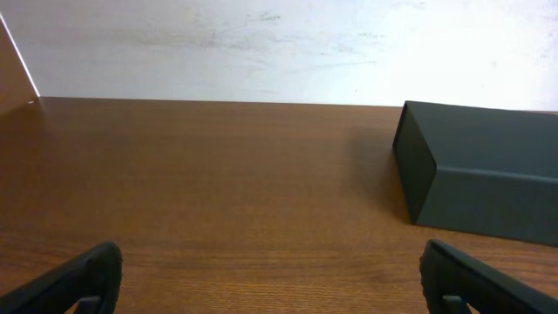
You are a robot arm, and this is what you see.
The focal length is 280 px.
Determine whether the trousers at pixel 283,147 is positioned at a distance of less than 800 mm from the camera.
No trousers in this image.
How far does the camera sit from the pale wall at pixel 261,43?
557 mm.
distance from camera to point 319,21?
532 mm.
